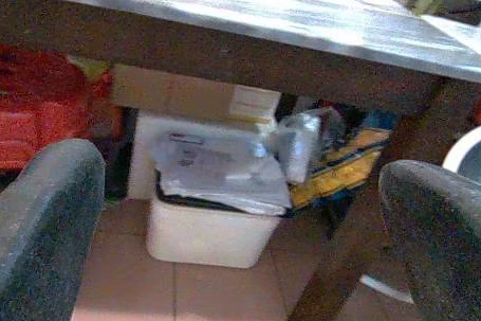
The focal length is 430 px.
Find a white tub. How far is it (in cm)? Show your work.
Pixel: (211, 224)
Edges: (146, 224), (264, 247)
Size in pixels = sqrt((264 - 146)^2 + (247 - 224)^2) = 120 px
Real size ≈ 28.9 cm
Depth = focal length * real size / size in pixels = 430 * 28.9 / 120 = 103.6 cm
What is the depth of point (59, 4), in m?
0.486
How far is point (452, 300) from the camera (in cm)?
7.5
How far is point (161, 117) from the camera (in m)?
1.080
